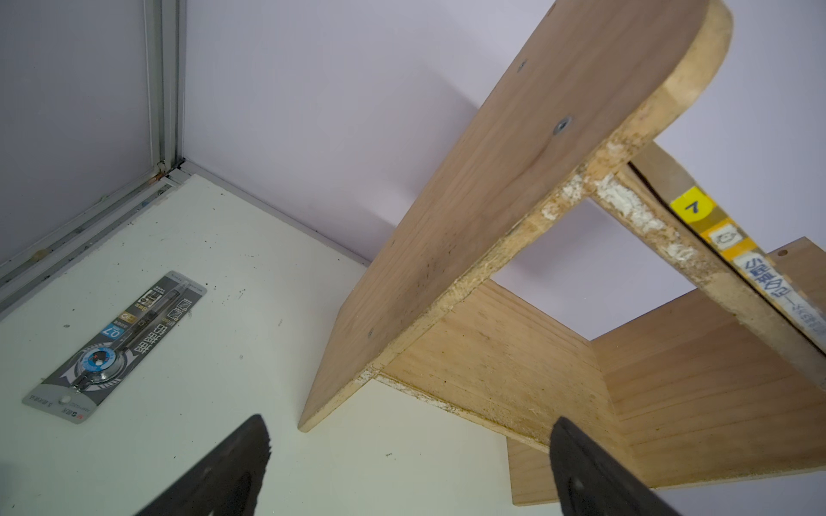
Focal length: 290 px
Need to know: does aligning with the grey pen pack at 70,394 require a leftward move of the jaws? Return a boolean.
true
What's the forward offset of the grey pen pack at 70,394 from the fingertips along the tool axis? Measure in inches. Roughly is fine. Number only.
6
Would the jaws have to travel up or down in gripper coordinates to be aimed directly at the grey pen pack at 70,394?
down
